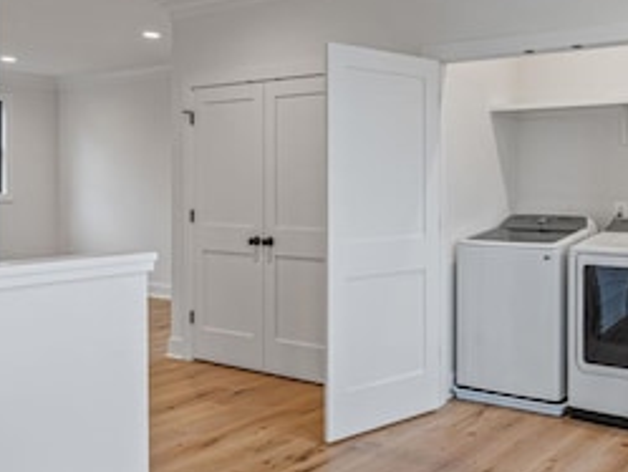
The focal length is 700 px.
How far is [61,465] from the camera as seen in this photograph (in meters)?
2.43

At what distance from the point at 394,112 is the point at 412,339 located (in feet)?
3.97

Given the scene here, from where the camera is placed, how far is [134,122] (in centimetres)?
855

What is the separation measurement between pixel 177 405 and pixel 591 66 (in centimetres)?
312

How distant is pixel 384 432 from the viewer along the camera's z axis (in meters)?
3.56

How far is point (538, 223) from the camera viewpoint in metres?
4.16

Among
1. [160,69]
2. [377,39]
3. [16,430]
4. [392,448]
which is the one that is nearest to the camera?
[16,430]

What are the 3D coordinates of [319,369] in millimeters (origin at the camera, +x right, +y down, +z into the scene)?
(73, 845, 4608)

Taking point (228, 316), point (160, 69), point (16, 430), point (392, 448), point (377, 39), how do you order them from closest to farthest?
point (16, 430) → point (392, 448) → point (377, 39) → point (228, 316) → point (160, 69)

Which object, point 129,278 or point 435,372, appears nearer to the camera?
point 129,278

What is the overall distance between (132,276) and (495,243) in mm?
2042

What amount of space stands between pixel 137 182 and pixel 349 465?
5.98 meters

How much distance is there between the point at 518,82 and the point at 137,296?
2.88 m

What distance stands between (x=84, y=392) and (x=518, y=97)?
3090 mm

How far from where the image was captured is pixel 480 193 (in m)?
4.26

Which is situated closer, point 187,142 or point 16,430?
point 16,430

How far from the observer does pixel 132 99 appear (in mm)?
8592

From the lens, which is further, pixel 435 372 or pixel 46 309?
pixel 435 372

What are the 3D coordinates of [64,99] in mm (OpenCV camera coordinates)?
(-2818, -1645, 9413)

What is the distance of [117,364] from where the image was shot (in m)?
2.55

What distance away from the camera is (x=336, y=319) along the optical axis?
137 inches

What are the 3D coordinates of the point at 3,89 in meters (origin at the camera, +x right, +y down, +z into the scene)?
(-3.31, -1.67, 9.05)

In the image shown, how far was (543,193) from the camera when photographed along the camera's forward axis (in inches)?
176
